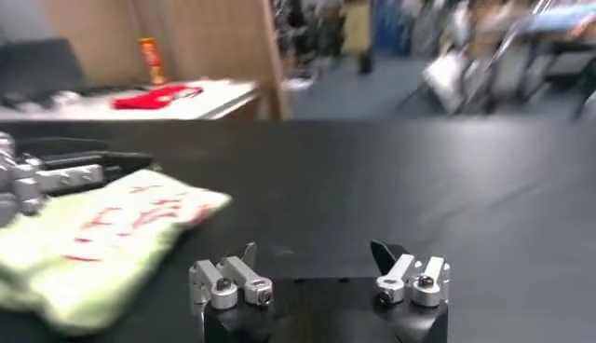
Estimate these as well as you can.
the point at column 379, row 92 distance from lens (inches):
156.1
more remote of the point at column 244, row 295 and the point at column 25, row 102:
point at column 25, row 102
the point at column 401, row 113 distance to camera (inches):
123.6
